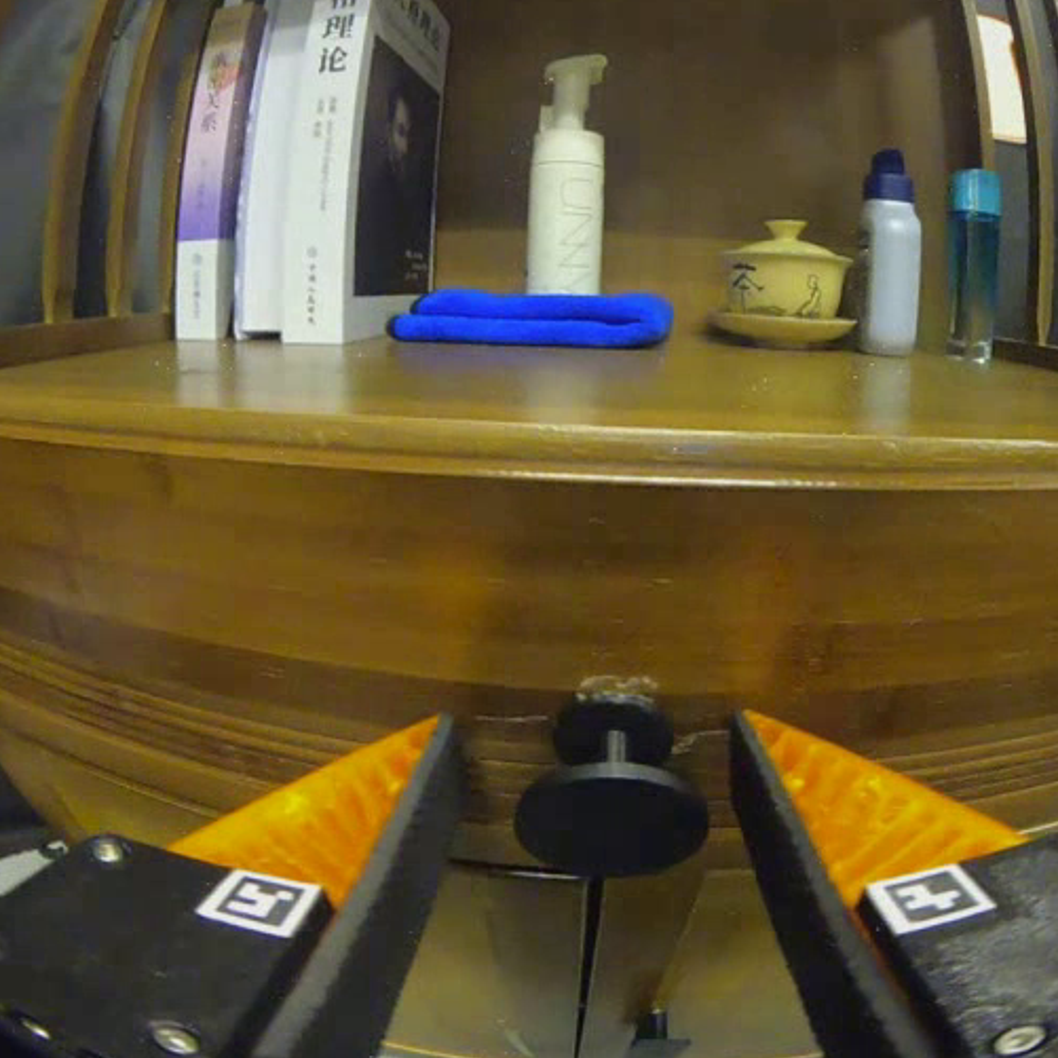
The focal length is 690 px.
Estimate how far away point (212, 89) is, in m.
0.305
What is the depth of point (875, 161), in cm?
36.4
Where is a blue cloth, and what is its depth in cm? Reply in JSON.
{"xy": [455, 315], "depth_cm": 34.5}
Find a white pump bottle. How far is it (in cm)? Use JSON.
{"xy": [567, 146], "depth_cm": 36.1}
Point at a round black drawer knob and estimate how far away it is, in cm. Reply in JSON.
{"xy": [615, 822], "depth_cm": 11.4}
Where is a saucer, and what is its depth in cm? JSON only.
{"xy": [773, 330], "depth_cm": 37.2}
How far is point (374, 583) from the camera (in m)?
0.151
